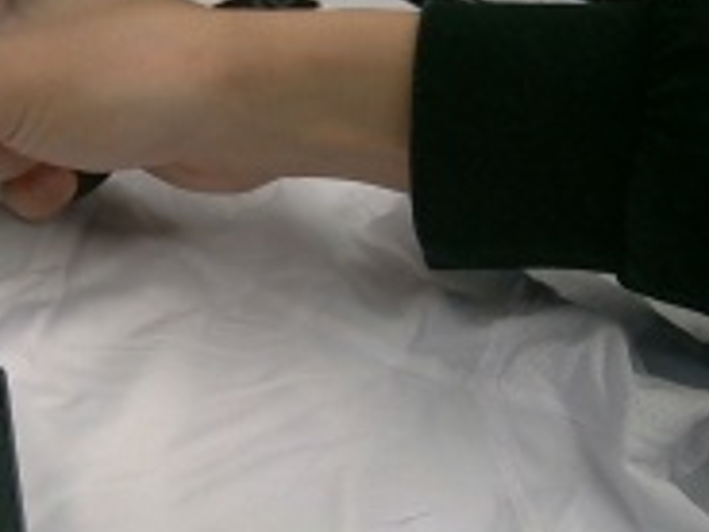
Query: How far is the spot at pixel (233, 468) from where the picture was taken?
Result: 205 millimeters
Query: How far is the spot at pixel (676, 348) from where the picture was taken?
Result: 251 millimeters
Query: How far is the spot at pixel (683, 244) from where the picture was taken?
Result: 205 millimeters
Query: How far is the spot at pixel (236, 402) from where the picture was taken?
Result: 223 millimeters
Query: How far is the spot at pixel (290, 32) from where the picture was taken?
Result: 225 millimeters
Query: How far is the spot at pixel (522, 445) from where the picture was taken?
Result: 224 millimeters
